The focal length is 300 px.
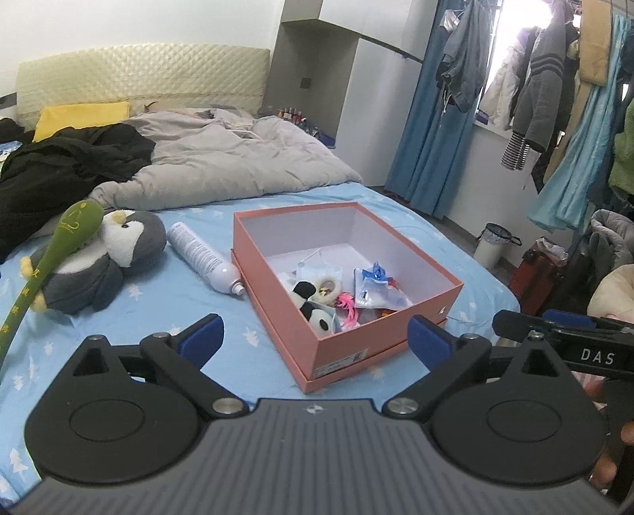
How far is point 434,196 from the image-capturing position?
7.659ft

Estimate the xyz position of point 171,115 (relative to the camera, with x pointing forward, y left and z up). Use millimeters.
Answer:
(1038, 606, 556)

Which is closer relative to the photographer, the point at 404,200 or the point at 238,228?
the point at 238,228

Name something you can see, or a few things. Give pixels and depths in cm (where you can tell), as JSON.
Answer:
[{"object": "bed", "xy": [159, 317], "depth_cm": 44.8}, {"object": "window", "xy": [522, 18]}, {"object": "hanging clothes", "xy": [543, 79], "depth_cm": 71.7}, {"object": "box", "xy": [388, 341], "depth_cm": 43.1}, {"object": "green stick", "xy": [60, 246]}]

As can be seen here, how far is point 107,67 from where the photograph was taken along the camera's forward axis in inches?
48.46

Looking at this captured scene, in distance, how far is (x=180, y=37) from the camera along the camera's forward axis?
1.433 meters

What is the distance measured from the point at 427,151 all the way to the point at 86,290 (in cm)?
244.6

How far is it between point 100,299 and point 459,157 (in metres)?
2.419

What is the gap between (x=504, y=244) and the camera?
6.142ft

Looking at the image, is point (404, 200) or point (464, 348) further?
point (404, 200)

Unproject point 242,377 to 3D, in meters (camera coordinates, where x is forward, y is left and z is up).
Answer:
(0.391, 0.107, -0.183)

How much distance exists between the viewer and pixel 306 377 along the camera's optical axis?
377 millimetres

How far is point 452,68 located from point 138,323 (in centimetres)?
161.2

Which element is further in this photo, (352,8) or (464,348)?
(352,8)

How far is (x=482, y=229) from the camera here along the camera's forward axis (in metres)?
2.172

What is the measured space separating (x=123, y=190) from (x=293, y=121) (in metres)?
1.698

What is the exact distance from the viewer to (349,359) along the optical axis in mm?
394

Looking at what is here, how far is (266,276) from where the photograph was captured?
44.4 cm
